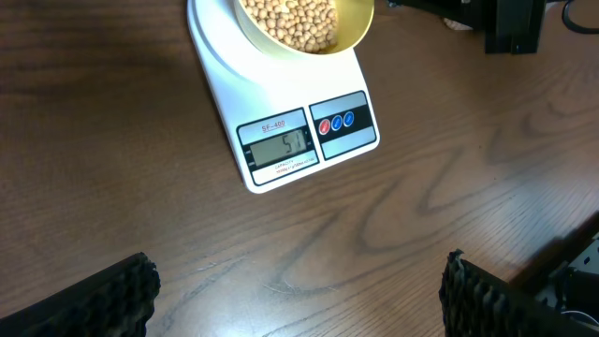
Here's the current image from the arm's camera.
(1) please estimate depth for point (417,251)
I need it in centimetres. Just the number.
Solution: 35.0
(2) Which is farther out, point (337,246) or point (473,212)?
Solution: point (473,212)
(3) From where this photo was taken, how far away is point (571,129) (centimetres)? Just the number.
Solution: 50.2
(4) How distant is point (571,129) from point (417,251) (centimetres)? Just the number.
Solution: 38.5
(5) What's the as-the-crow-flies distance from point (337,246) to point (101,97) (centimetres)? Just the number.
Solution: 25.0
(6) Does point (101,97) lie farther from the camera than point (137,291)?
Solution: yep
(7) What is the distance between point (137,291) and point (473,212), measured point to point (centimetres)? Just the number.
Solution: 40.6
